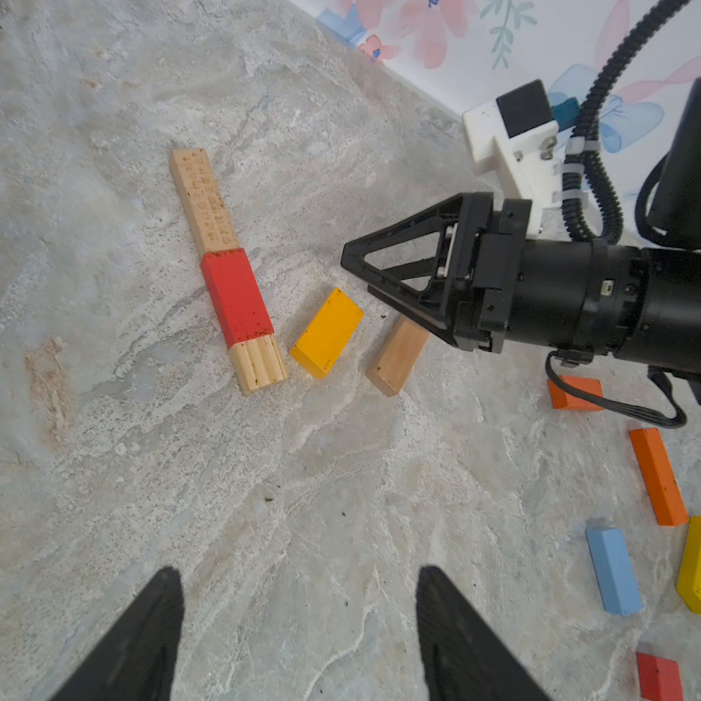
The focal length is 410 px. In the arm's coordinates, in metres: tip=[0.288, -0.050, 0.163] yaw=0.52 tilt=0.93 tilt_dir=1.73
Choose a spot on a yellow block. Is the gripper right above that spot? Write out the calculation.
Yellow block: at (317, 350)
Going straight down, the gripper lands at: (186, 550)
Offset right in the picture ~ 0.072 m
Offset up in the picture ~ 0.114 m
Picture right, in the arm's axes = (cos(yaw), sin(yaw)) = (cos(0.52), sin(0.52)) = (0.868, 0.497)
Picture up, in the arm's axes = (-sin(yaw), cos(yaw)) = (-0.497, 0.868)
Move = offset right * picture right + offset up * picture up = 0.072 * (0.868, 0.497) + 0.114 * (-0.497, 0.868) = (0.006, 0.135) m
Goal = tip + move = (0.288, -0.050) + (0.006, 0.135) = (0.294, 0.085) m
Length of the move = sqrt(0.006**2 + 0.135**2) = 0.135 m
Lined up (within 0.02 m)? 0.135 >= 0.02, so no
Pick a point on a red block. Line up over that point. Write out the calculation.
Red block: at (231, 281)
Going straight down, the gripper lands at: (186, 550)
Offset right in the picture ~ 0.011 m
Offset up in the picture ~ 0.148 m
Picture right, in the arm's axes = (cos(yaw), sin(yaw)) = (cos(0.52), sin(0.52)) = (0.868, 0.497)
Picture up, in the arm's axes = (-sin(yaw), cos(yaw)) = (-0.497, 0.868)
Move = offset right * picture right + offset up * picture up = 0.011 * (0.868, 0.497) + 0.148 * (-0.497, 0.868) = (-0.064, 0.134) m
Goal = tip + move = (0.288, -0.050) + (-0.064, 0.134) = (0.224, 0.084) m
Length of the move = sqrt((-0.064)**2 + 0.134**2) = 0.148 m
Lined up to begin with (within 0.02 m)? 0.148 >= 0.02, so no
